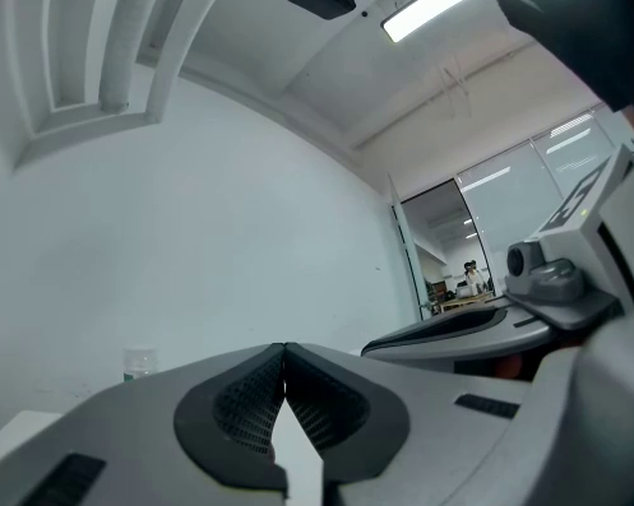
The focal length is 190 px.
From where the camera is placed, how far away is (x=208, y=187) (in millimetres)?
746

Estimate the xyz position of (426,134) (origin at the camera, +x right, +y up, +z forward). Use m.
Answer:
(1.606, 1.660, 2.372)

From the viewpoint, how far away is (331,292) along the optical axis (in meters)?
1.17

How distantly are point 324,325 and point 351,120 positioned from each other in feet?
9.34

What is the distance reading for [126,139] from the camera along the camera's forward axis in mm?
490

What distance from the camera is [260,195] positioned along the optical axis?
0.97m

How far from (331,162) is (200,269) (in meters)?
1.61

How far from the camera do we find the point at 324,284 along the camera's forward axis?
114.6 cm

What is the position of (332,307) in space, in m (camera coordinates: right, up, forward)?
(0.095, -0.327, 1.136)

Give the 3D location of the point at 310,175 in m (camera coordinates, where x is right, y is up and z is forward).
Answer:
(-0.039, 0.600, 1.428)

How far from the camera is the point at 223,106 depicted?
38.04 inches

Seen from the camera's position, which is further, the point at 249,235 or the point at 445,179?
the point at 445,179

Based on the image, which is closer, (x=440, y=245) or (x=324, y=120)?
(x=324, y=120)

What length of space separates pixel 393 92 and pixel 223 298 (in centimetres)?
315.7

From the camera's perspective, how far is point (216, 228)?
72.4 cm

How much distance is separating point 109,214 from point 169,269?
0.29m

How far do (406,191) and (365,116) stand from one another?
125.3 centimetres

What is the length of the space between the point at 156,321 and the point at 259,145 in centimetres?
112.0

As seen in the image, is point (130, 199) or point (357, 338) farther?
point (357, 338)

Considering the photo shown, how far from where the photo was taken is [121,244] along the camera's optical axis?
1.434 ft

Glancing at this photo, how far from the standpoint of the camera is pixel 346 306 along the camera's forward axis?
1.25m

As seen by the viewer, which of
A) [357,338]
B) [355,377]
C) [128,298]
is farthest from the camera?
[357,338]

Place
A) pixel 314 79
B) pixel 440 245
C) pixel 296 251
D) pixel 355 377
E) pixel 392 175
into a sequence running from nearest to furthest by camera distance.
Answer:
pixel 355 377, pixel 296 251, pixel 314 79, pixel 392 175, pixel 440 245
